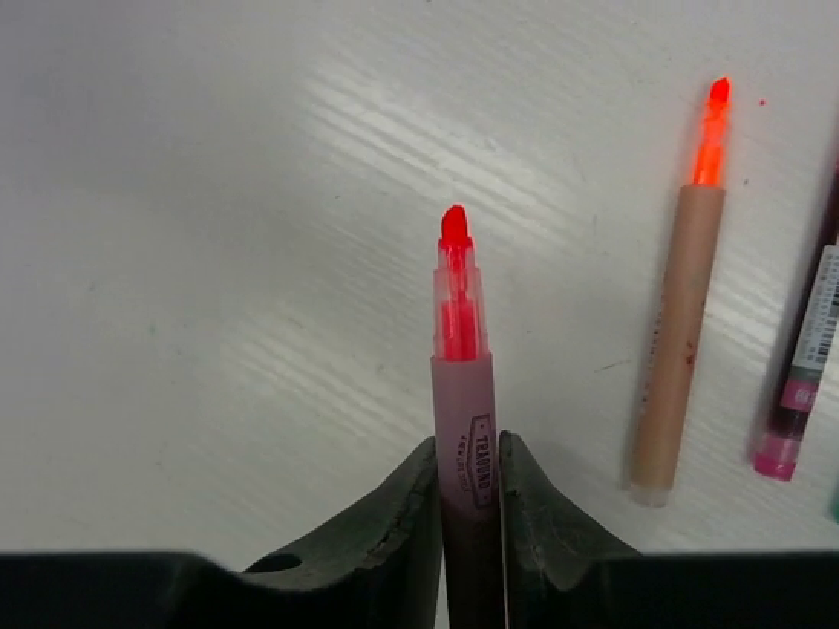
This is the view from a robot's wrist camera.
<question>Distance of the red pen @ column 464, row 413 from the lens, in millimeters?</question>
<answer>110 millimeters</answer>
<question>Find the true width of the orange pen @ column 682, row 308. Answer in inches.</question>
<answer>0.4 inches</answer>
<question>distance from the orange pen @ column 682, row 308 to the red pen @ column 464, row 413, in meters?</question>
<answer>0.066 meters</answer>
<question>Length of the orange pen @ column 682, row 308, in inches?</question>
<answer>4.2 inches</answer>
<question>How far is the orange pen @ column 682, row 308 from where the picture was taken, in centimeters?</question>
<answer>14.6 centimeters</answer>
